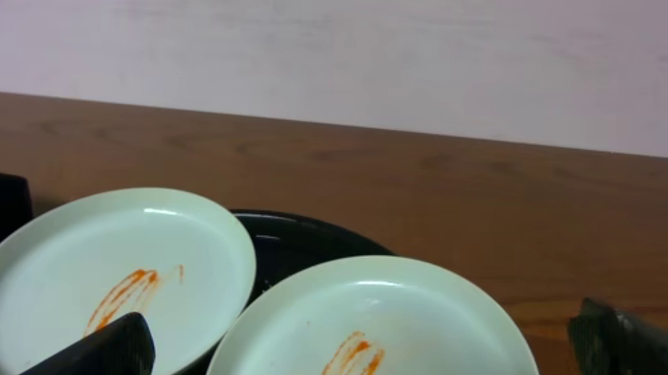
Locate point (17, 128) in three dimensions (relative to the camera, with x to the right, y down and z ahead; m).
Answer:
(-0.424, -0.080, 0.586)

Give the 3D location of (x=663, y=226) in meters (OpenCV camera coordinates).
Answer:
(0.346, 0.042, 0.431)

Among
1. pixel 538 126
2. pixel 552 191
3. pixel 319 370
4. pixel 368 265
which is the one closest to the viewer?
pixel 319 370

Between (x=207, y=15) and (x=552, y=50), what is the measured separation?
45.7 centimetres

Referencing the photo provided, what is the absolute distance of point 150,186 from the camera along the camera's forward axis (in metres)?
0.470

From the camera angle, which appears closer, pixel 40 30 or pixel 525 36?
pixel 525 36

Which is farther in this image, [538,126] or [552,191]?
[538,126]

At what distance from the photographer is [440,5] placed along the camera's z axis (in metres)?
0.523

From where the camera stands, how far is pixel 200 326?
290 millimetres

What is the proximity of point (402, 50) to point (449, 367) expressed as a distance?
16.34 inches

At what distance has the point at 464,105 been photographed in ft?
1.918

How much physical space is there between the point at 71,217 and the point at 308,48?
35.8 centimetres

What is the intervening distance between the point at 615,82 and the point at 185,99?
0.601 metres

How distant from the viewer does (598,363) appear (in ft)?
0.275

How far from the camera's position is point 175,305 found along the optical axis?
30.6 centimetres

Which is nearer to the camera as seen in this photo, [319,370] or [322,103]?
[319,370]

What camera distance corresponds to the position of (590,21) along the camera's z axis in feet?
1.668

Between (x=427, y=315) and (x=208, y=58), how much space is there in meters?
0.484

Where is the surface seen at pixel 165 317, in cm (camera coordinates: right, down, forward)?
(-11.5, 8.9, 29.7)

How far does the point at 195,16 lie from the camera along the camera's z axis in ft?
1.914

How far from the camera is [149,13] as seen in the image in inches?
23.41

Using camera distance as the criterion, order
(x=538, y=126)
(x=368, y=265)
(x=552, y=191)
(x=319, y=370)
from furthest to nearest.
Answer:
(x=538, y=126) → (x=552, y=191) → (x=368, y=265) → (x=319, y=370)

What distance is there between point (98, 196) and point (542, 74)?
53.1 cm
